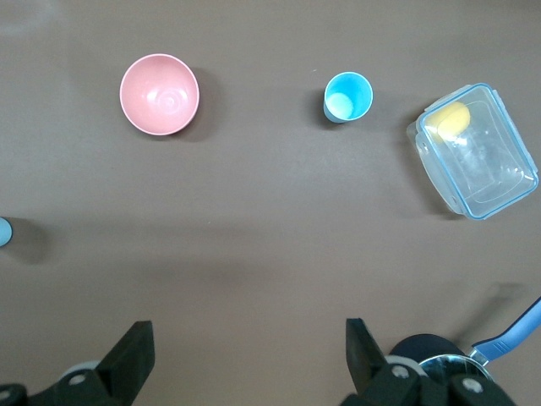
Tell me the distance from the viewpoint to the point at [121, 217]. 61.2 cm
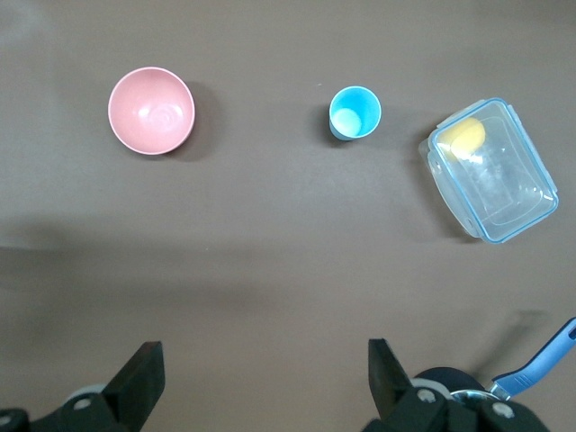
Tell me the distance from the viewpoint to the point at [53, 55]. 57.9 cm
